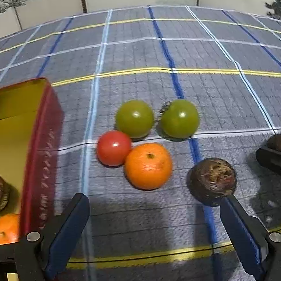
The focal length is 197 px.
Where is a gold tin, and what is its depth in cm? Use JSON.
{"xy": [47, 131], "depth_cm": 16.2}
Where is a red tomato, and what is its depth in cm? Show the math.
Pixel: (114, 148)
Endpoints: (103, 165), (121, 132)
Size in pixels = sqrt((121 - 103)**2 + (165 - 132)**2) = 38 px
Actual size ~ 3.2 cm
Distance = focal length * actual size / size in pixels = 197 * 3.2 / 38 = 16.6 cm
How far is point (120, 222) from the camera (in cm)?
14.5
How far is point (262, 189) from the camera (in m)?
0.159
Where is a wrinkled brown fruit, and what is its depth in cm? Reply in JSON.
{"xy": [212, 181], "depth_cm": 14.0}
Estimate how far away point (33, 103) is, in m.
0.204
